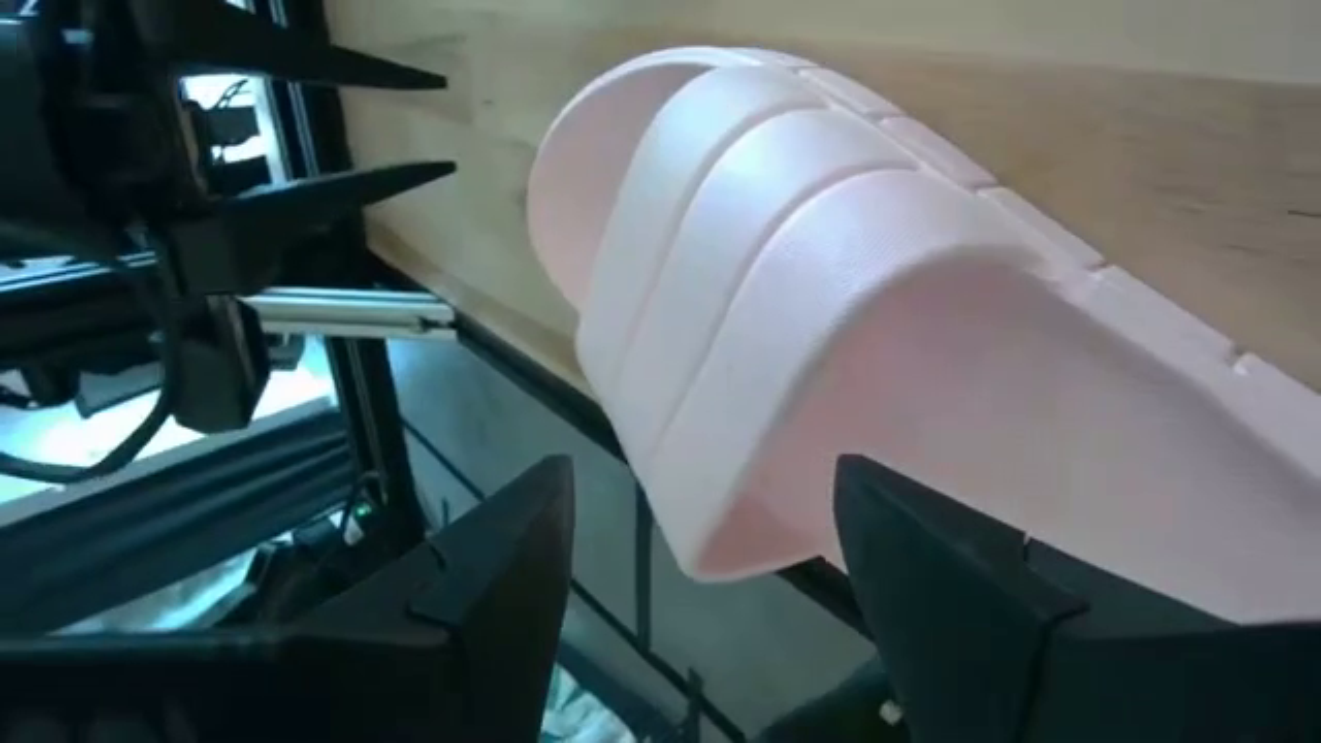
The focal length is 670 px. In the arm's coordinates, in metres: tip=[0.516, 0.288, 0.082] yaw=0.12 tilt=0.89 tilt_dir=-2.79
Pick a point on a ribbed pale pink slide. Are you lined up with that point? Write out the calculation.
Ribbed pale pink slide: at (841, 306)
Spot straight below the gripper: (927, 365)
Error right in the image ~ -0.002 m
Error up in the image ~ 0.022 m
Image right, in the arm's axes = (cos(yaw), sin(yaw)) = (cos(0.12), sin(0.12)) = (0.993, 0.120)
Image up, in the arm's axes = (-sin(yaw), cos(yaw)) = (-0.120, 0.993)
Move = error right * image right + error up * image up = -0.002 * (0.993, 0.120) + 0.022 * (-0.120, 0.993) = (-0.005, 0.022) m
Target = tip + move = (0.516, 0.288) + (-0.005, 0.022) = (0.511, 0.310) m
Distance to move = sqrt((-0.005)**2 + 0.022**2) = 0.023 m
Lined up (within 0.02 m)? 0.023 >= 0.02, so no
